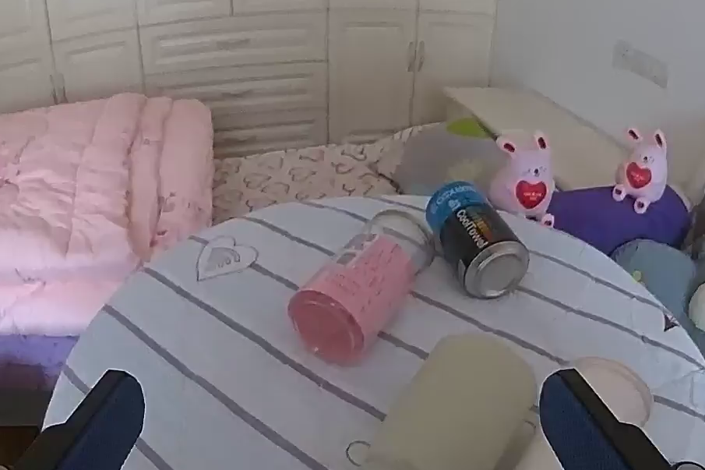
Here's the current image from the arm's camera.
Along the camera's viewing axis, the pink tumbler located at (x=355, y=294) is 13.5 inches out.
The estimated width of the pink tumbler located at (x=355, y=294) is 2.5 inches.
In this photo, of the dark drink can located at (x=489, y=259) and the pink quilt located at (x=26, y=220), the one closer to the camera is the dark drink can.
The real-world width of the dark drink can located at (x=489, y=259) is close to 2.5 inches.
